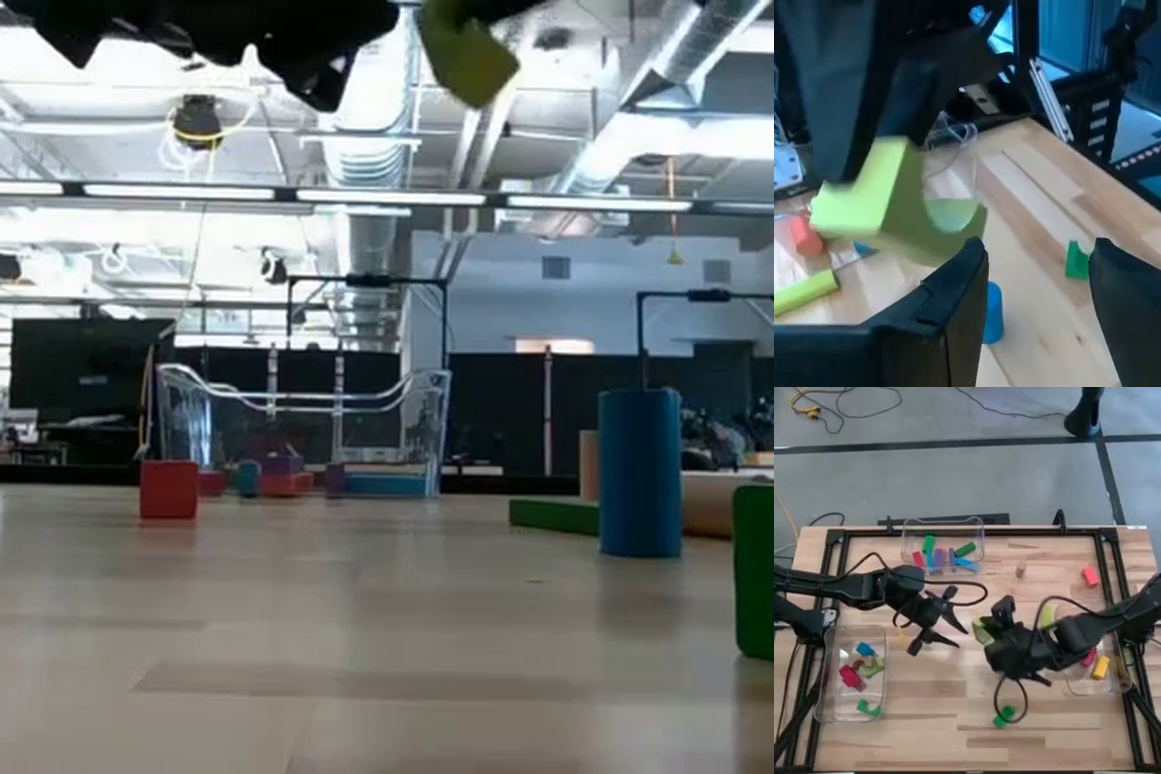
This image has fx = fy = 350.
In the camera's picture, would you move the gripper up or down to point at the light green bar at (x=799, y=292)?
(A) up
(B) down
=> (B)
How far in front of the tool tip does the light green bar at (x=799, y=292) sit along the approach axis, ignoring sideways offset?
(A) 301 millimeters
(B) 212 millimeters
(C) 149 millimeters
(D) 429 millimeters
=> (B)
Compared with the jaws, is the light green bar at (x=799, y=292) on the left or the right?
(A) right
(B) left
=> (B)
